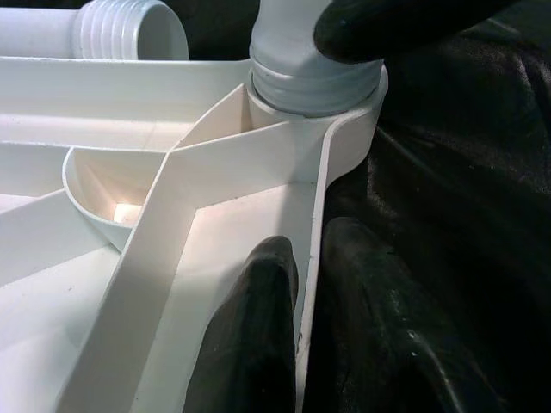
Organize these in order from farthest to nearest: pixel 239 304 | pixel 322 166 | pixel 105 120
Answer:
pixel 105 120, pixel 322 166, pixel 239 304

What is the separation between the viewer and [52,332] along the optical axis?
0.408 feet

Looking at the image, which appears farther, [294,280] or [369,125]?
[369,125]

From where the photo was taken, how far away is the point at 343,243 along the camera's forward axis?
82 mm

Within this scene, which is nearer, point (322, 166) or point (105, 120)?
point (322, 166)

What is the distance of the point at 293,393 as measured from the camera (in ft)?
0.22

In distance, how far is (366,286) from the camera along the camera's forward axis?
2.58 inches

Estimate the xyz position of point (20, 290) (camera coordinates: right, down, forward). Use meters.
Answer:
(-0.115, 0.035, 0.150)

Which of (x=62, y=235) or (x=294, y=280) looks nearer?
(x=294, y=280)

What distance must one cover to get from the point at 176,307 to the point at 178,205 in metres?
0.04

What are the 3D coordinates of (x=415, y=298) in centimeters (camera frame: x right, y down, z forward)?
(2.4, 1.6, 6.2)

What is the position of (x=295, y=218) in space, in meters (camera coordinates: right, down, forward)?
(0.006, 0.004, 0.147)

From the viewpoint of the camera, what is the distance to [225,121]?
0.15m

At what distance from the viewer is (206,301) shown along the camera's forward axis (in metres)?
0.13

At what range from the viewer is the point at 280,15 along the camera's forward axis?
0.11m

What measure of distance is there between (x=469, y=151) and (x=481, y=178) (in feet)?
0.05

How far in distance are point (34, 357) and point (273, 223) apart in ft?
0.33

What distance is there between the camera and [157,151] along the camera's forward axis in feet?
0.50

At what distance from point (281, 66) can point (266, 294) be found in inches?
3.33

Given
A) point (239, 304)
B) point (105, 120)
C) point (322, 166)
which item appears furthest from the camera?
point (105, 120)

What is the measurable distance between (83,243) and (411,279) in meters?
0.14

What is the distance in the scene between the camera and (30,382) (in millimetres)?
116

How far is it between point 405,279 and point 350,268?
0.036ft
